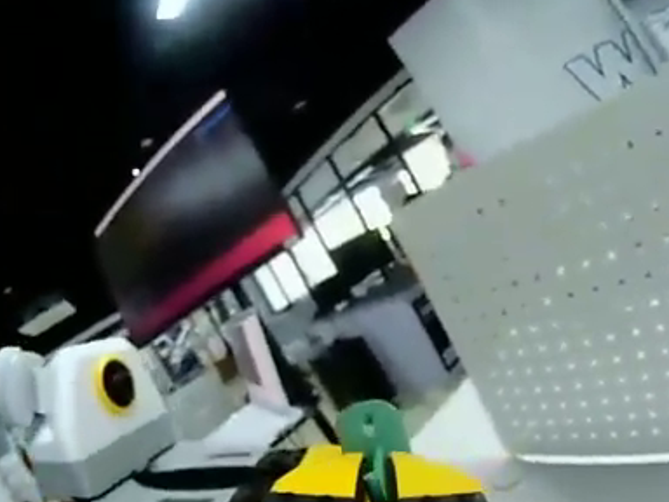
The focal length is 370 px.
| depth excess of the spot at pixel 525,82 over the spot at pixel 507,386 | 1.85 m |
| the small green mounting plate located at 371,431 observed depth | 0.12 m |
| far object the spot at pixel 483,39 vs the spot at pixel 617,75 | the spot at pixel 483,39 |
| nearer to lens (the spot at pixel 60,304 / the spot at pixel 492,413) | the spot at pixel 492,413 |
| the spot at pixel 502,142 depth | 2.48 m |
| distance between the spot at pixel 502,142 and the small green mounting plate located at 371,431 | 2.81 m |
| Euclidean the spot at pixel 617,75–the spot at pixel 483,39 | 1.03 m |
